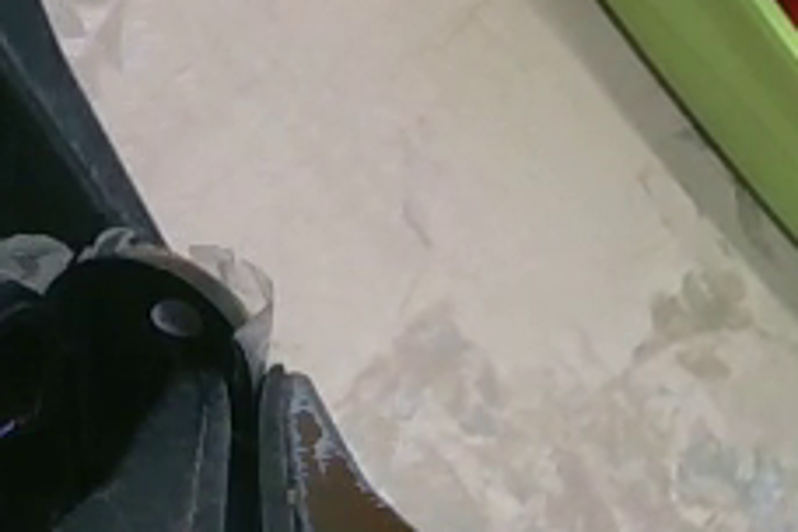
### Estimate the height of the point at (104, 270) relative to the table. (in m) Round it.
0.25

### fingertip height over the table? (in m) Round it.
0.25

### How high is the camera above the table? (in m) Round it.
0.37

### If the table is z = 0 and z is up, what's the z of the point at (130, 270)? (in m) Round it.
0.25

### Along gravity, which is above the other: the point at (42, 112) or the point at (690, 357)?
point at (42, 112)

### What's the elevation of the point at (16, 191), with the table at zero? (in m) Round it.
0.23

